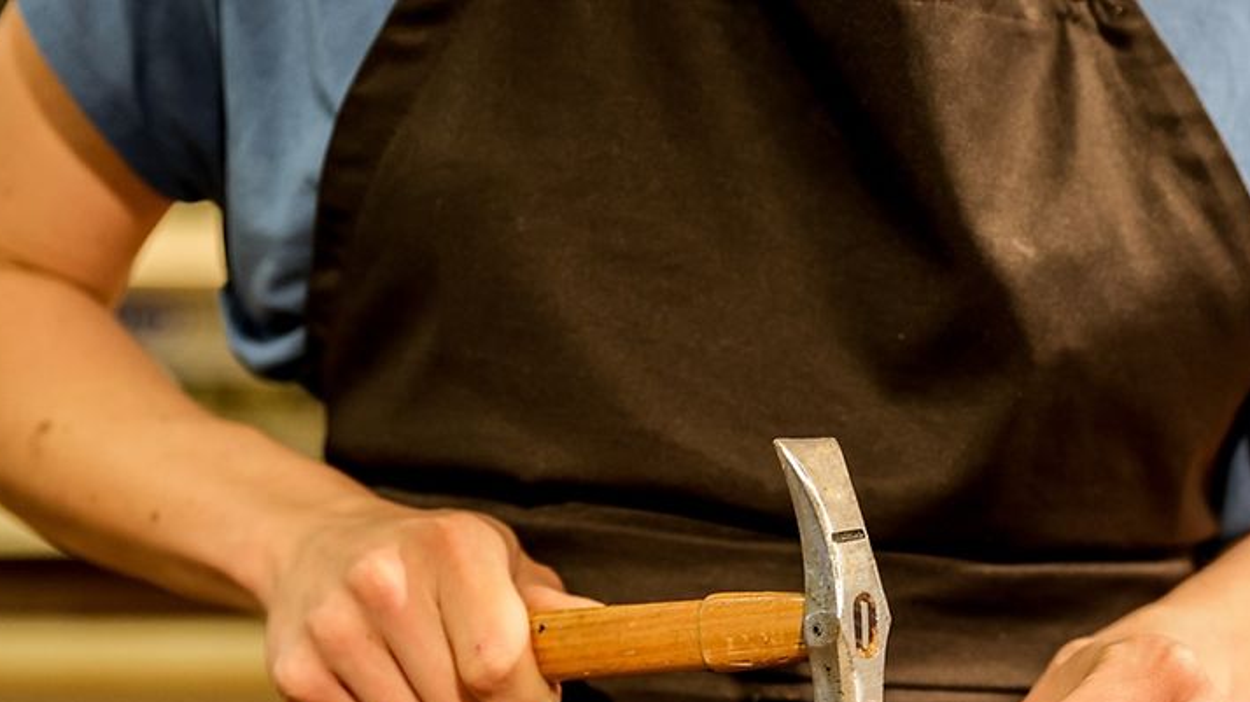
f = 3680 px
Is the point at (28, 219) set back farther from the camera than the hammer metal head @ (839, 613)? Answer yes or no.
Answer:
Yes
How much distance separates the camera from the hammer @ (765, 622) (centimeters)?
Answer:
119.0
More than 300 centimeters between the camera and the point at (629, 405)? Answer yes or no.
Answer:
No
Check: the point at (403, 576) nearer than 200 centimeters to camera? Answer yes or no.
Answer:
Yes
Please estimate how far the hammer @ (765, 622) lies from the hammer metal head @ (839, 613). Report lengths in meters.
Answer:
0.028
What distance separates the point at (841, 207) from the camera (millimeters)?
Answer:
1307
